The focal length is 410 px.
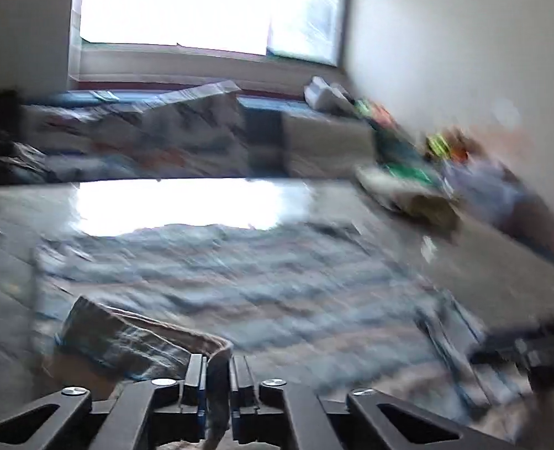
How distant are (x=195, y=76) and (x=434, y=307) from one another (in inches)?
106.33

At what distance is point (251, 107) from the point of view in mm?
2233

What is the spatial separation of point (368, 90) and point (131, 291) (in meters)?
2.98

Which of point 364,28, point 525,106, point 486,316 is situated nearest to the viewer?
point 486,316

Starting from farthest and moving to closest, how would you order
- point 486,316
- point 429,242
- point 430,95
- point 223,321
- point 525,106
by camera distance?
point 430,95
point 525,106
point 429,242
point 486,316
point 223,321

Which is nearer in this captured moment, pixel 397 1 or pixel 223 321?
pixel 223 321

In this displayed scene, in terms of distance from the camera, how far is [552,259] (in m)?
1.66

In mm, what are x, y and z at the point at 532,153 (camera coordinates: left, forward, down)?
(-1342, 1821, -394)

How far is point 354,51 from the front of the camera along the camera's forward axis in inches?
121.62

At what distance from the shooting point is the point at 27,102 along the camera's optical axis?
5.750 ft

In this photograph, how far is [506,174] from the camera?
186.9 centimetres

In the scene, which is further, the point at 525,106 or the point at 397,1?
the point at 397,1

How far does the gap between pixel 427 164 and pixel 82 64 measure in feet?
7.40

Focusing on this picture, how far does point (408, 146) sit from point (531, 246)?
3.297 feet

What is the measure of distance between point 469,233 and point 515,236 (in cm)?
143.6

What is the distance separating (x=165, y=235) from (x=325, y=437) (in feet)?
1.47

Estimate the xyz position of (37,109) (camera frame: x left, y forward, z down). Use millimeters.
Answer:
(1128, 1693, -590)

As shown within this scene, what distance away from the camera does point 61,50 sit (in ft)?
5.91

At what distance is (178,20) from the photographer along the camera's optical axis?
2.67 m

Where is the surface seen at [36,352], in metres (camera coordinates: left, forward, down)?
(0.178, 0.259, 0.094)

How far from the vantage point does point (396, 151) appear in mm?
2536

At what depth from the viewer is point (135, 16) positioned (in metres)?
2.53

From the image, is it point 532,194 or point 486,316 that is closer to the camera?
point 486,316
